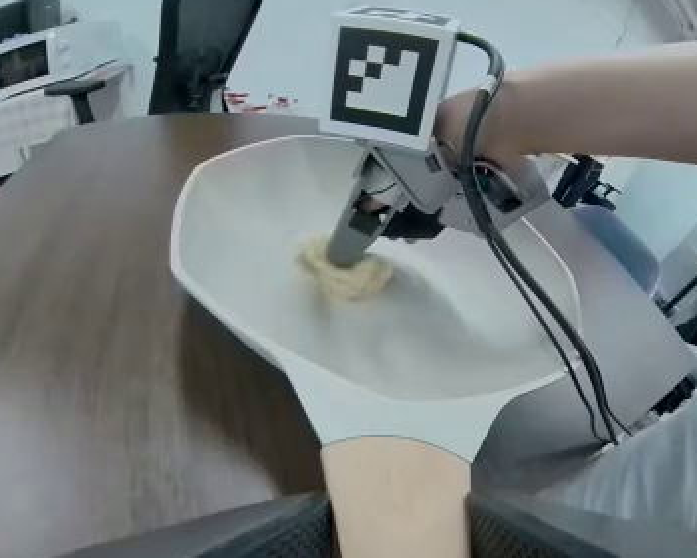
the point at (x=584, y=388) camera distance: 25 centimeters.
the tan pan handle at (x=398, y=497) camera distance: 8 centimeters.
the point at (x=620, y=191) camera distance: 361 centimeters.
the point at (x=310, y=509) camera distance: 7 centimeters.
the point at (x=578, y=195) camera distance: 266 centimeters.
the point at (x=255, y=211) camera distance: 28 centimeters.
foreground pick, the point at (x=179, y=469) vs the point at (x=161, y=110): The point at (x=179, y=469).
